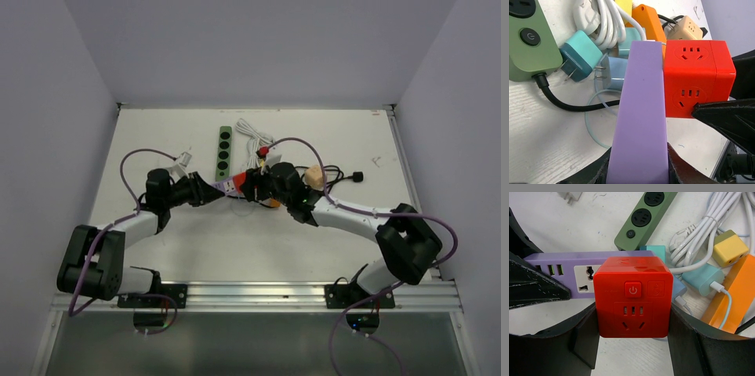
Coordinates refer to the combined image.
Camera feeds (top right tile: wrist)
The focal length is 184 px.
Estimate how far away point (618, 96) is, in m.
0.273
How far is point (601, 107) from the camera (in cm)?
23.8
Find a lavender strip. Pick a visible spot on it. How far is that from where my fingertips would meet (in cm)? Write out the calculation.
Where the fingertips would meet: pixel (642, 144), depth ~ 14.8 cm
Lavender strip: pixel (640, 117), depth ~ 11.7 cm
Forward = object depth - fingertip depth = 11.7 - 14.8 = -3.1 cm
Right of the fingertips ~ 0.0 cm
Down from the fingertips ~ -2.3 cm
Straight-line distance = sqrt(forward**2 + right**2 + down**2) = sqrt((-3.1)**2 + 0.0**2 + (-2.3)**2) = 3.9 cm
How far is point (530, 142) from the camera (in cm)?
17.6
